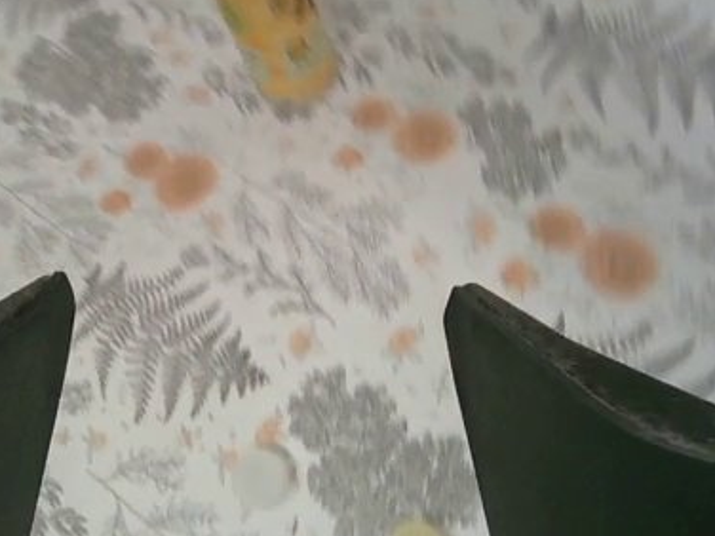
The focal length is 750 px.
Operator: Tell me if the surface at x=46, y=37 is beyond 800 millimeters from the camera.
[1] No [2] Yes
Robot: 1
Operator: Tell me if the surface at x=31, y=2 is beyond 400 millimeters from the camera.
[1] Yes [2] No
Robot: 1
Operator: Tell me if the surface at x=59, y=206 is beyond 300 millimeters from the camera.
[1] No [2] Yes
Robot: 2
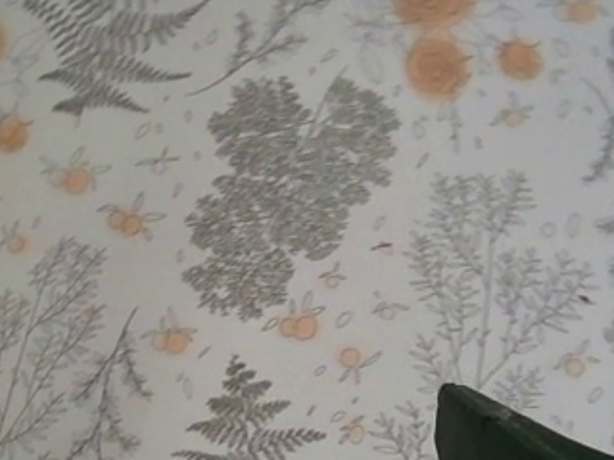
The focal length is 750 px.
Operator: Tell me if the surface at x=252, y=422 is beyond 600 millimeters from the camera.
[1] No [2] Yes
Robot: 1
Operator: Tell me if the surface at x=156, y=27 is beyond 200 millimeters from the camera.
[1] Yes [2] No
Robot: 1
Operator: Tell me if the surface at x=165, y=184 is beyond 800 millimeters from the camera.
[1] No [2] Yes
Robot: 1
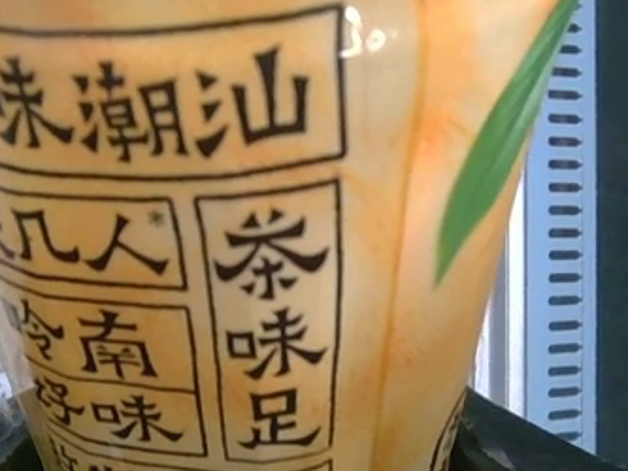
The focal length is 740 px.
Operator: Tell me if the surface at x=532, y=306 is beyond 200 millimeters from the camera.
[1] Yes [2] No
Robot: 1
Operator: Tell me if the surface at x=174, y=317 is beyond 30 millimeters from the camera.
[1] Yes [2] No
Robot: 1
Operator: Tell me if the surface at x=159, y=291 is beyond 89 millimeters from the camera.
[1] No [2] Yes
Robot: 1
